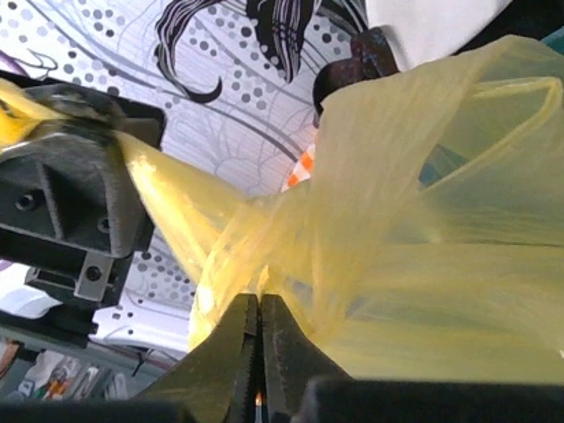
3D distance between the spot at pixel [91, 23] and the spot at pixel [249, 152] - 29.8cm
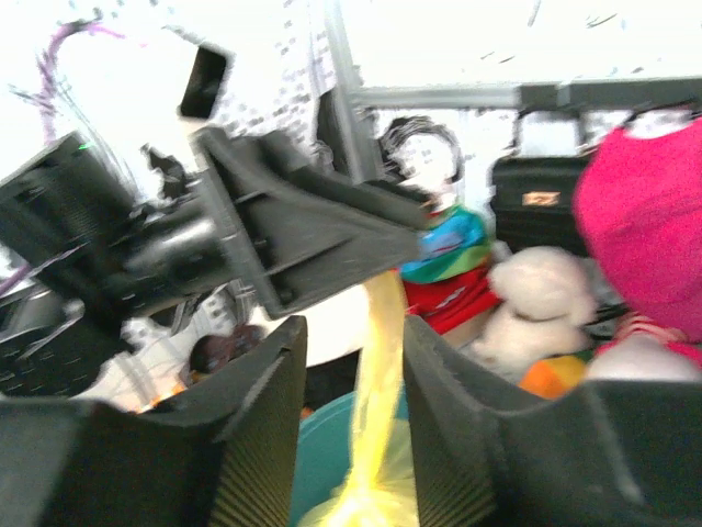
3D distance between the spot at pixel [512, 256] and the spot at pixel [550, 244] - 5.6cm
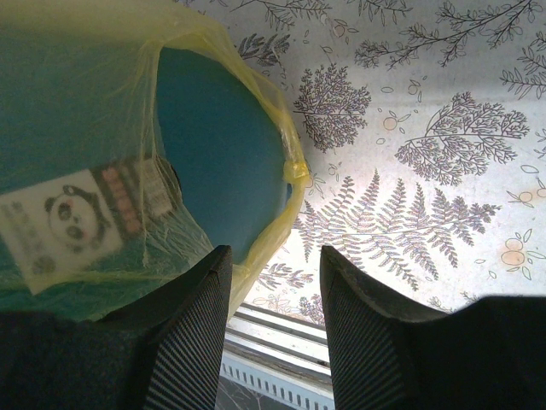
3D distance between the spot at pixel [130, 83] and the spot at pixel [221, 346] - 10.5cm
